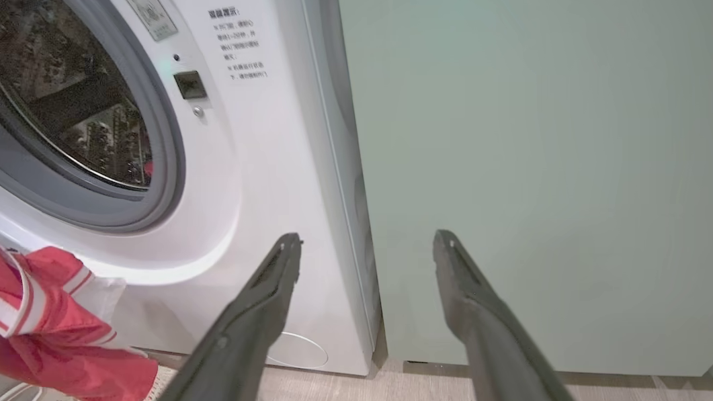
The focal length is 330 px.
[request] distance camera the spot at (x=51, y=71)
In centimetres, please.
[reply] About 51.4 cm.
[request] Compute the depth of the spot at (x=104, y=14) in camera coordinates. In centimetres, please.
[reply] About 24.3 cm.
[request] Quick one: depth of the spot at (x=390, y=66) (centimetres)?
[reply] About 22.3 cm.
[request] 10 cm: is the spot at (x=146, y=46) farther than that from the camera?
[reply] Yes.
[request] Range to the spot at (x=636, y=80) (centimetres)?
[reply] About 20.2 cm.
[request] Let me know the depth of the spot at (x=617, y=222). In centimetres, please.
[reply] About 27.2 cm.
